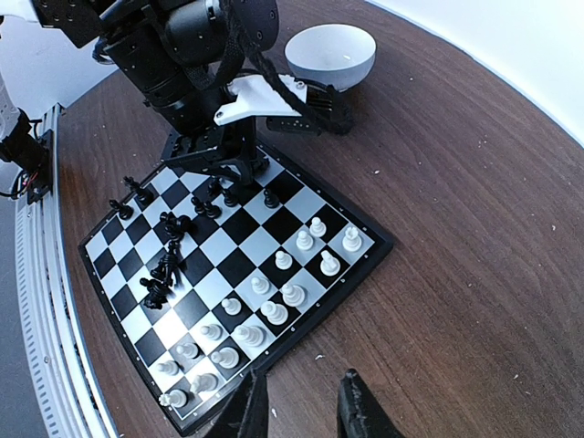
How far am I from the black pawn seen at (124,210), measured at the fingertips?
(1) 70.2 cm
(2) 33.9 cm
(2)
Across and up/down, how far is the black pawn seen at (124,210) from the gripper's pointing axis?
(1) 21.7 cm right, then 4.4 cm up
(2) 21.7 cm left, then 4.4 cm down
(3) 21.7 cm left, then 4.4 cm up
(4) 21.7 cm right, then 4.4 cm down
(2)
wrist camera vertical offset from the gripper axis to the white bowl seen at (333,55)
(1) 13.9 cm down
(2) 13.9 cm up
(2)
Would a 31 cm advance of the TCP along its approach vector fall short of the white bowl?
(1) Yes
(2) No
(1)
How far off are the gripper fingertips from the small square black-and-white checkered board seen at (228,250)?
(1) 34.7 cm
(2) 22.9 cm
(2)
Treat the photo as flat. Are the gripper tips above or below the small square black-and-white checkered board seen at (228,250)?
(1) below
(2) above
(1)
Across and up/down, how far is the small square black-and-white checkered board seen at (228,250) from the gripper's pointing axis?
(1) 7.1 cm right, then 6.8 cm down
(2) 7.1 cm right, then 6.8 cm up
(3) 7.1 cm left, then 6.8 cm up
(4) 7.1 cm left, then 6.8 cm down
(4)
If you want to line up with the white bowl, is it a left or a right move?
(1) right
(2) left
(1)
